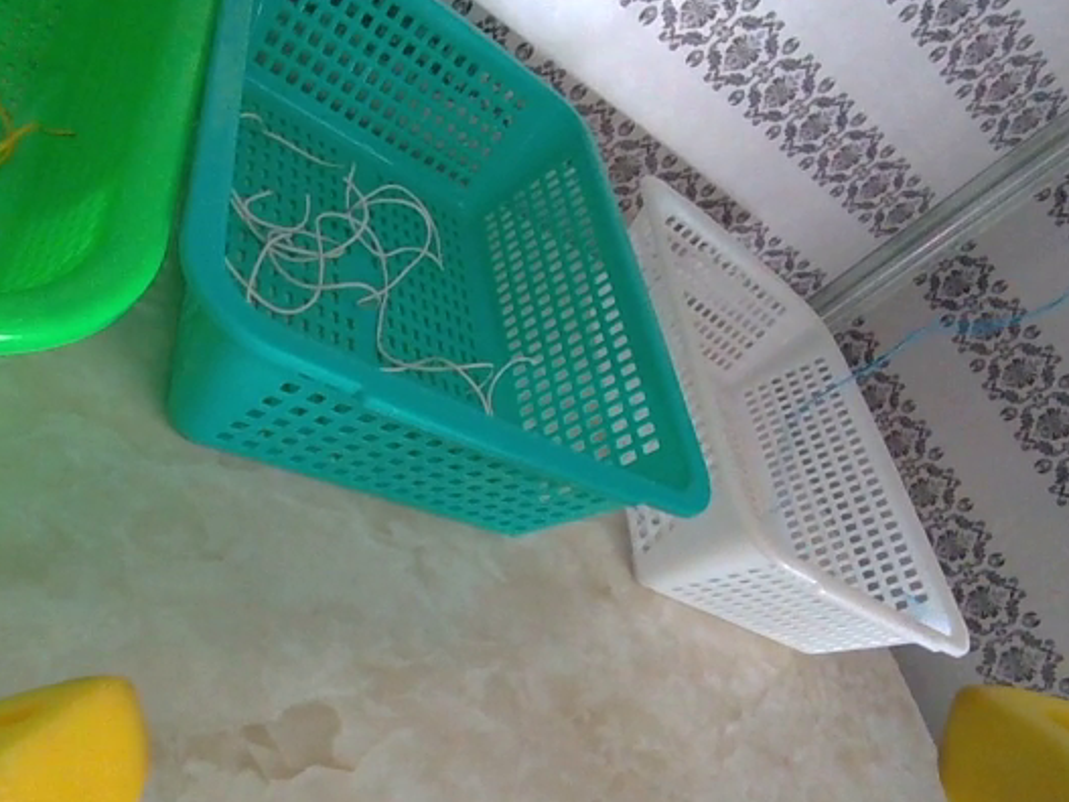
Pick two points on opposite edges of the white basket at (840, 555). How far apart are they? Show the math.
True span ≈ 32.6 cm
Edge pixels: (632, 228), (824, 651)
Span in pixels = sqrt((824 - 632)^2 + (651 - 228)^2) = 465 px
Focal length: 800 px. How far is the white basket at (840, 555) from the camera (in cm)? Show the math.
Depth = focal length * true span / span in pixels = 800 * 32.6 / 465 = 56.1 cm
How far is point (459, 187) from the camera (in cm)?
57.8
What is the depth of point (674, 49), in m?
0.621
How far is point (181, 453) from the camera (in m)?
0.323
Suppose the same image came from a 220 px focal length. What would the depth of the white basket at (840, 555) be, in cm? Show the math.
Depth = focal length * true span / span in pixels = 220 * 32.6 / 465 = 15.4 cm
